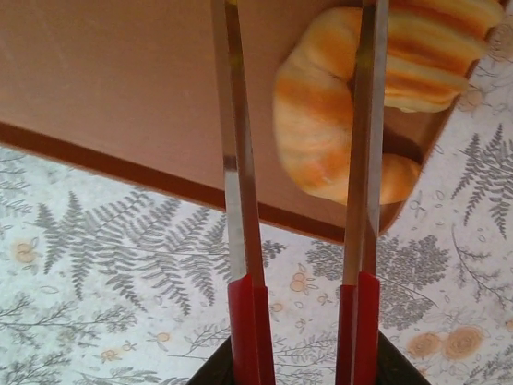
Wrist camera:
**Question:** If the frame stays fixed, which way must the picture move to put the ridged loaf seen at column 434, row 55 in the centre, right or left?
**Answer:** left

**Question:** Someone behind the camera is looking at the croissant seen at column 318, row 138. Which way should they turn their head to see the ridged loaf seen at column 434, row 55, left or right?
**Answer:** right

